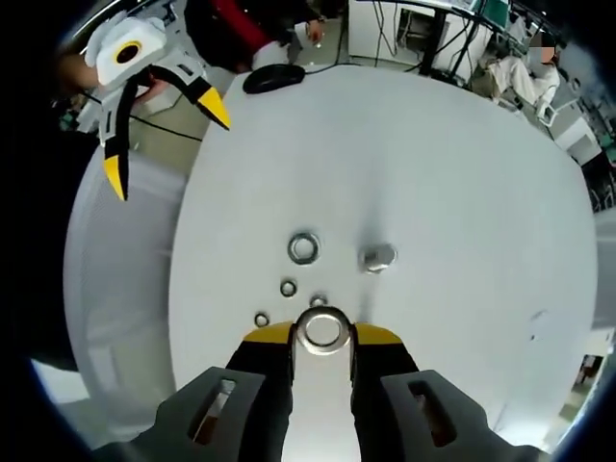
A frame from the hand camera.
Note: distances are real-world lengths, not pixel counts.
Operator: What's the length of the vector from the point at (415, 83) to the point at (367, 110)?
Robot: 5.6 inches
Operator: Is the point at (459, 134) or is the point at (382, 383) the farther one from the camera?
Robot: the point at (459, 134)
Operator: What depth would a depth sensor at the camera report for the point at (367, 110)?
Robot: 10.1 inches
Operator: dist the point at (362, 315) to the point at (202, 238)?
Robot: 8.6 inches
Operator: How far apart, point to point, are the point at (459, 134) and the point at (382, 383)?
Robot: 13.7 inches
